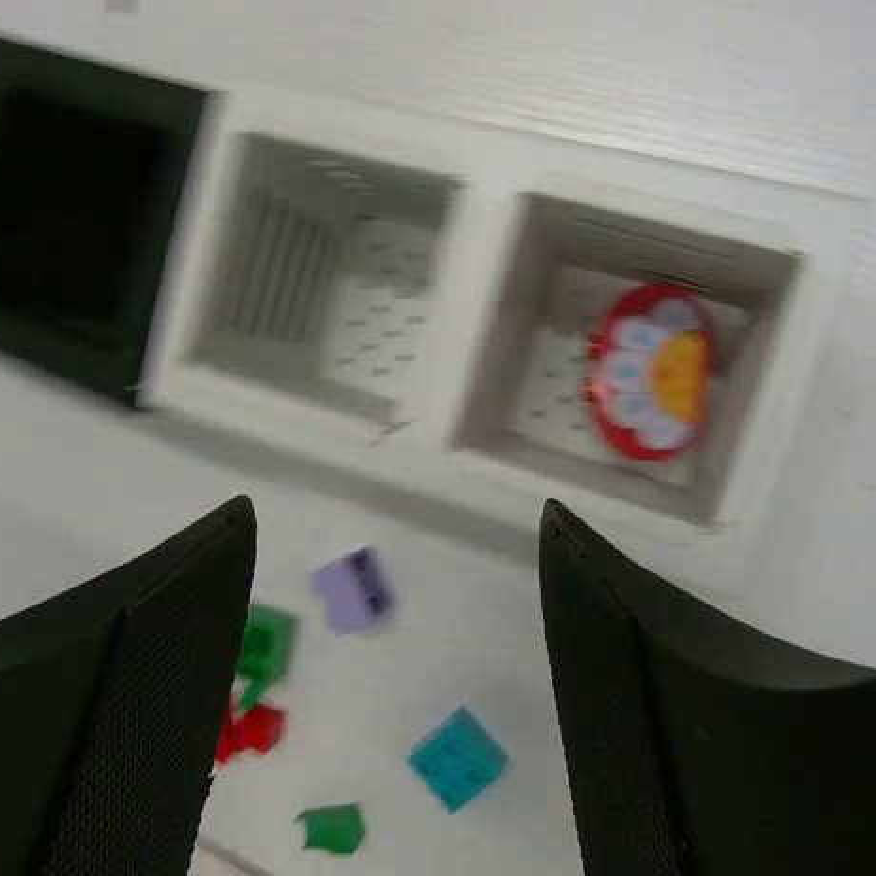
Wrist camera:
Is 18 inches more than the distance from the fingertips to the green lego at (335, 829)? Yep.
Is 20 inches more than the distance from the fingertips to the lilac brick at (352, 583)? Yep.
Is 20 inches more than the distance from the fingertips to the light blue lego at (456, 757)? Yep.
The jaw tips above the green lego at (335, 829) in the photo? Yep.
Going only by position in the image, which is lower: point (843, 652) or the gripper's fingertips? Point (843, 652).
